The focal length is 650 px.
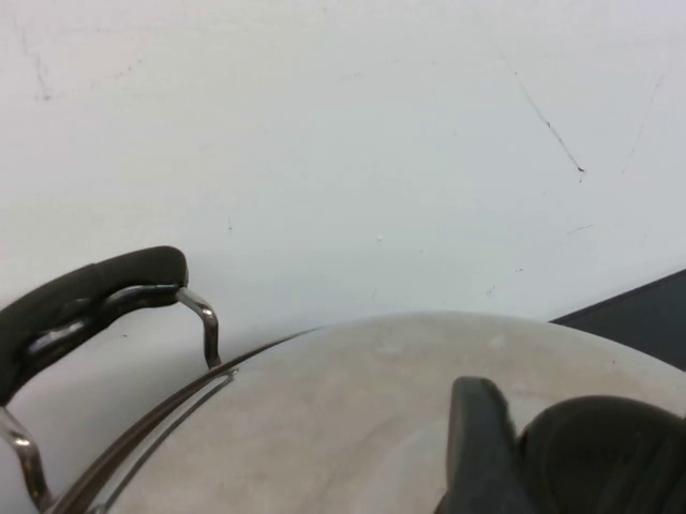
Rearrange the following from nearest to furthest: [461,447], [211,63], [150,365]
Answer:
[461,447]
[211,63]
[150,365]

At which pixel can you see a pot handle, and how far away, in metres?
(76,304), 0.188 metres

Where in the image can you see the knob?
[605, 460]

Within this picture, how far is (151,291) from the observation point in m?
0.202

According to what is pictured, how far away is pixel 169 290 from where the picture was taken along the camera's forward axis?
205 millimetres

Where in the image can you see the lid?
(321, 428)

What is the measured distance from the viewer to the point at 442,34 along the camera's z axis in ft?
0.925

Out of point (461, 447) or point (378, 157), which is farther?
point (378, 157)

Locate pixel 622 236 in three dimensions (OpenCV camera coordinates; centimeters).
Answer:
(18.9, -2.0, 43.4)

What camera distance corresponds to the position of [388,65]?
276mm

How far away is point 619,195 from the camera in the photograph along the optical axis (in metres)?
0.410

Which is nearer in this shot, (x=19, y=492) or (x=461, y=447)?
(x=461, y=447)

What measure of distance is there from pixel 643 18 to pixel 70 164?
292 millimetres

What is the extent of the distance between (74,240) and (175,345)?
0.283 feet

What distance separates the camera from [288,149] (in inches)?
10.76

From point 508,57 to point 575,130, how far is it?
0.248ft

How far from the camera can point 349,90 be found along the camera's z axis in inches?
10.73

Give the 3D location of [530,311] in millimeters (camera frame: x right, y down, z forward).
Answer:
(123, 29, 418)

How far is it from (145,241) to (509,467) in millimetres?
207

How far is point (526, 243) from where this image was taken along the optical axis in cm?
38.6
